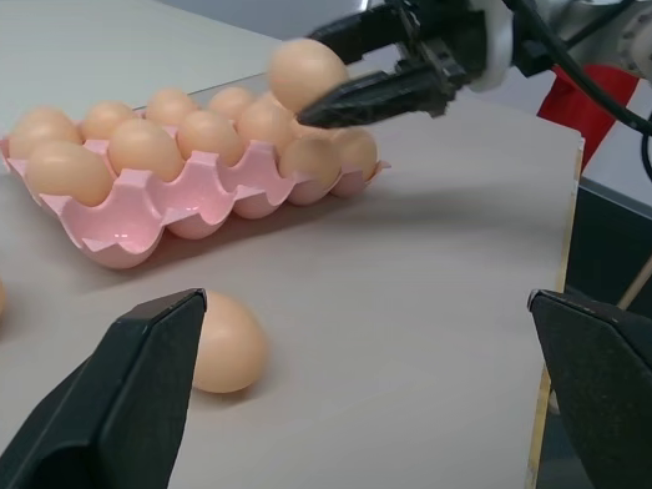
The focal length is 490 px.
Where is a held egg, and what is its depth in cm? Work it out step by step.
Position in the image: (307, 74)
Edges: (272, 91), (331, 50)
Span in pixels = √((331 − 272)² + (91 − 50)²) = 72 px
Actual span ≈ 4.1 cm
Distance = focal length × actual span / span in pixels = 490 × 4.1 / 72 = 27.9 cm
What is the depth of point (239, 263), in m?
0.283
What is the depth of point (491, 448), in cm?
21.0
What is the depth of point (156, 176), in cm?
28.0
